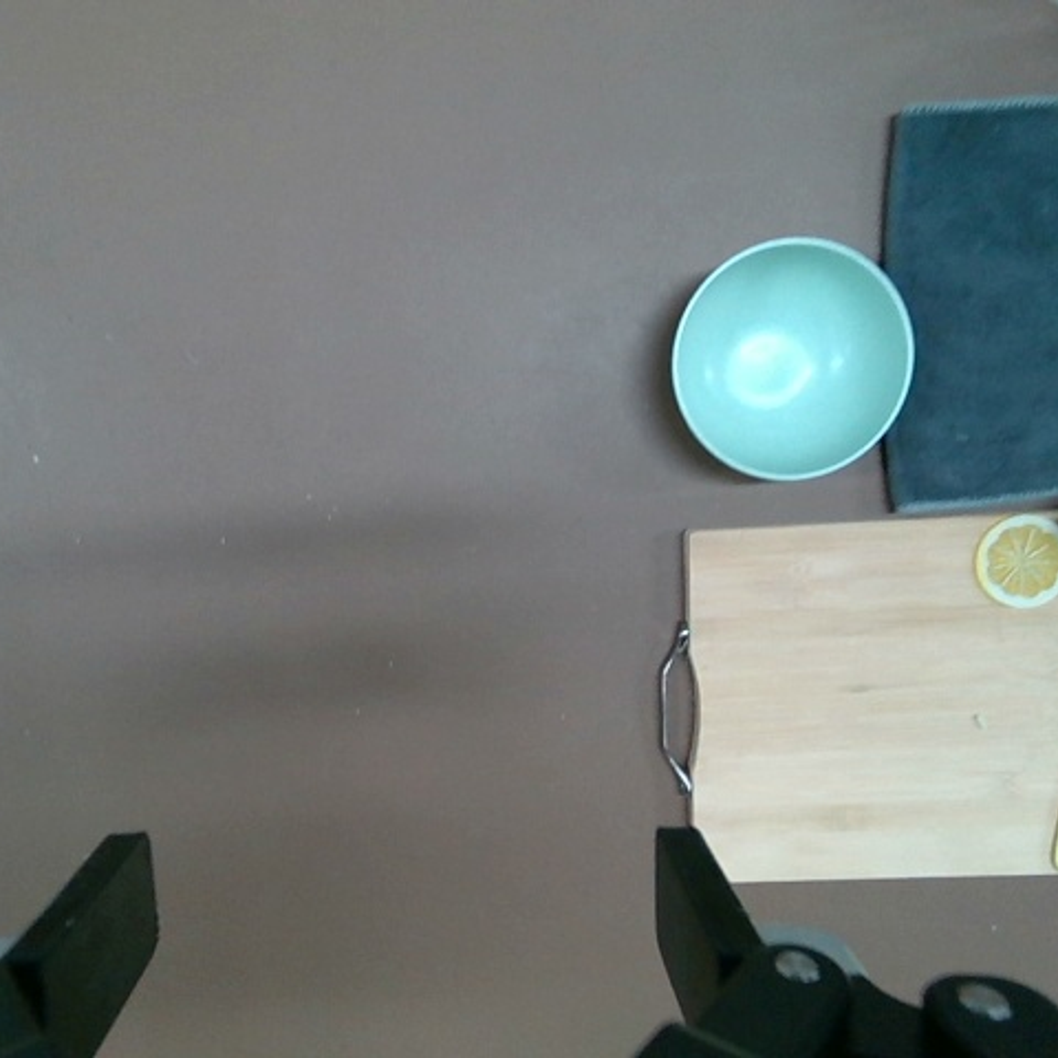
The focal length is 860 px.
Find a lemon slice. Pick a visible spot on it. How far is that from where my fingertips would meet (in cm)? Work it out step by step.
Where the fingertips would meet: pixel (407, 843), depth ≈ 16.4 cm
Lemon slice: pixel (1023, 563), depth ≈ 52.1 cm
Forward = object depth − fingertip depth = 52.1 − 16.4 = 35.7 cm
Right of the fingertips ≈ 35.6 cm
Down from the fingertips ≈ -4.1 cm
Distance = √(forward² + right² + down²) = √(35.7² + 35.6² + (-4.1)²) = 50.6 cm
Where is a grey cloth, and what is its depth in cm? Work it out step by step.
Position in the image: (995, 177)
Edges: (982, 504), (999, 101)
Apparent size = √((999 − 982)² + (504 − 101)²) = 403 px
True size ≈ 23.8 cm
Distance = focal length × true size ÷ apparent size = 860 × 23.8 ÷ 403 = 50.8 cm
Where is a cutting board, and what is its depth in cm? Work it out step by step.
Position in the image: (887, 737)
Edges: (923, 519), (930, 876)
Apparent size = √((930 − 923)² + (876 − 519)²) = 357 px
True size ≈ 23.6 cm
Distance = focal length × true size ÷ apparent size = 860 × 23.6 ÷ 357 = 56.9 cm
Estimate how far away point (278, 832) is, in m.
0.585
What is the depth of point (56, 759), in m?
0.587
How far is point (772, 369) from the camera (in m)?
0.517
